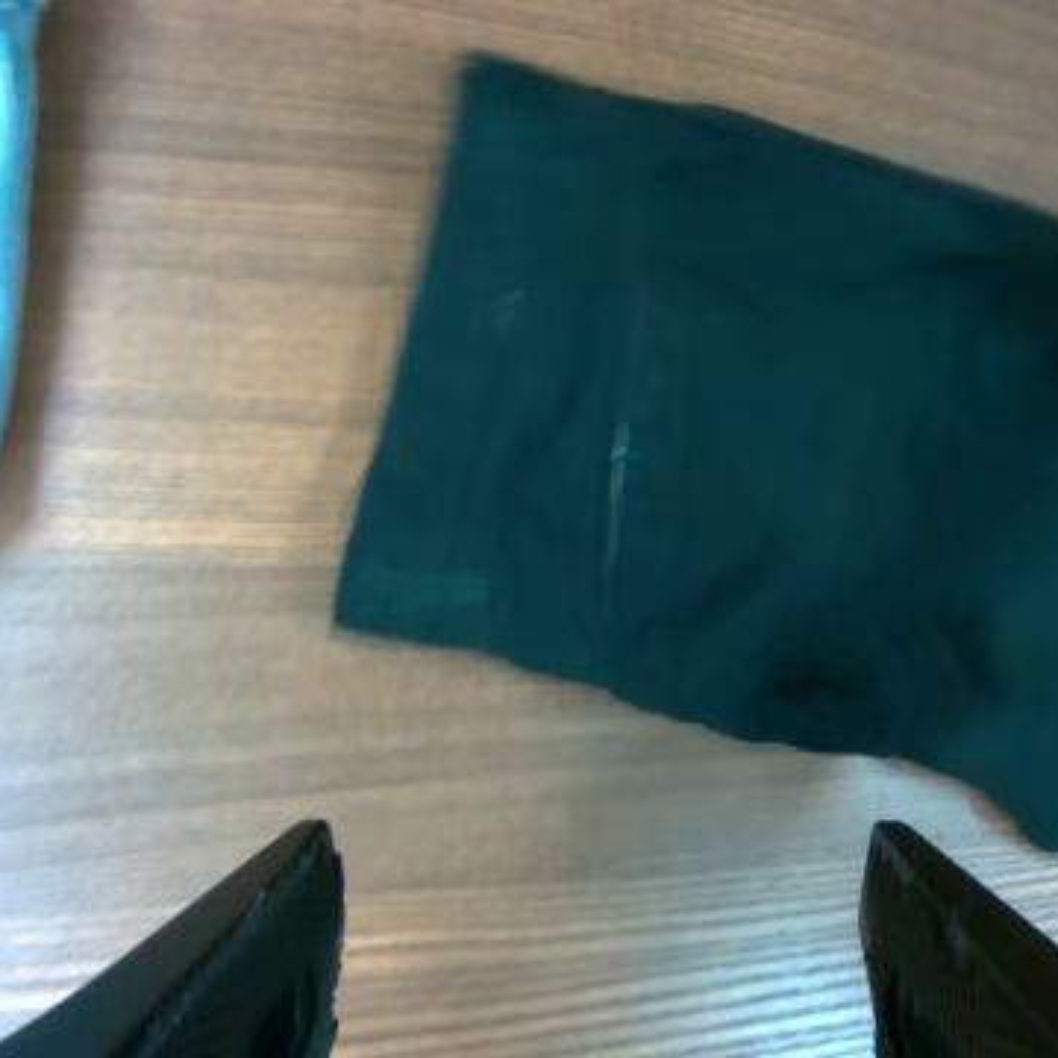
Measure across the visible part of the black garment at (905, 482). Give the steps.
Real size ~ 27.4 cm
Edge pixels: (822, 747), (995, 197)
Apparent size = sqrt((995 - 822)**2 + (747 - 197)**2) = 577 px
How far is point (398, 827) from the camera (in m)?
0.351
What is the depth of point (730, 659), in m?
0.401
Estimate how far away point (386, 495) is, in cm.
35.2
